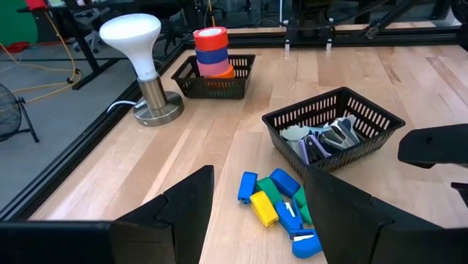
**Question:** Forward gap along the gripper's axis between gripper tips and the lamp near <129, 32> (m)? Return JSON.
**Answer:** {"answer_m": 0.288}

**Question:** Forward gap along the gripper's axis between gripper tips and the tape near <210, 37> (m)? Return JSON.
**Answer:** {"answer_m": 0.357}

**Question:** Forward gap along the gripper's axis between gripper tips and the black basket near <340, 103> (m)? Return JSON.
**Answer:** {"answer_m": 0.290}

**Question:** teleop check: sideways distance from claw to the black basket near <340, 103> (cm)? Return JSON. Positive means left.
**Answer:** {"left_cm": -16.2}

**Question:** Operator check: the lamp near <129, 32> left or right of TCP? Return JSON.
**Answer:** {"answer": "left"}

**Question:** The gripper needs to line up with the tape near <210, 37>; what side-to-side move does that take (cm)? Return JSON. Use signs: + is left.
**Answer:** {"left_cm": 5.7}

